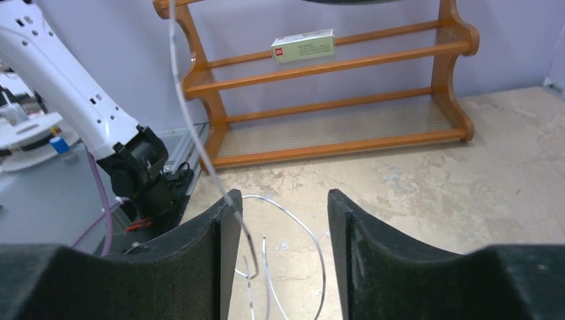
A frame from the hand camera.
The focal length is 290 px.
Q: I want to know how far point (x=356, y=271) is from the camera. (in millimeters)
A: 87
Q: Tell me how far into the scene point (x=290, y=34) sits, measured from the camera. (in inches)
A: 23.3
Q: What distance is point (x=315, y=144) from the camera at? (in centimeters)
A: 57.6
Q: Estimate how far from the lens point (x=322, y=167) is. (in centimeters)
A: 52.2
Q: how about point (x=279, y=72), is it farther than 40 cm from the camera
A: Yes
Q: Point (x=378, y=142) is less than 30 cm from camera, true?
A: No
